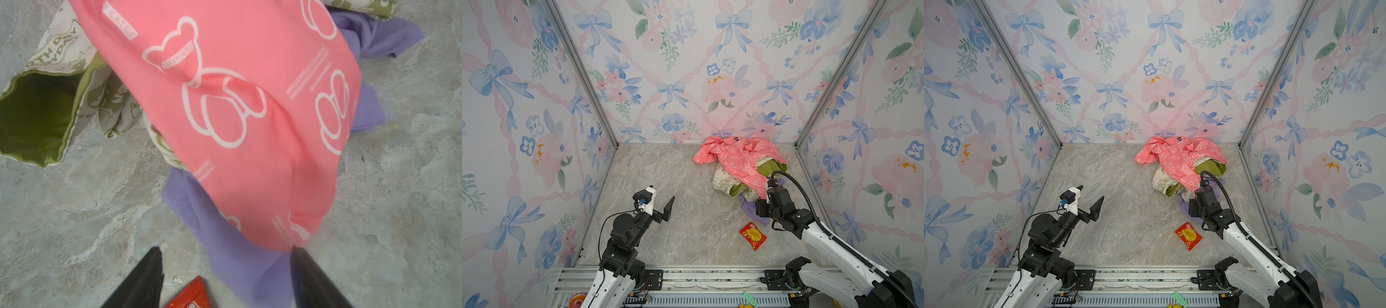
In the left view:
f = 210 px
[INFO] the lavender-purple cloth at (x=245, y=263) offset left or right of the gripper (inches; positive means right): 0.6
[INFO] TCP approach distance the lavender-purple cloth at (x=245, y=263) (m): 0.041
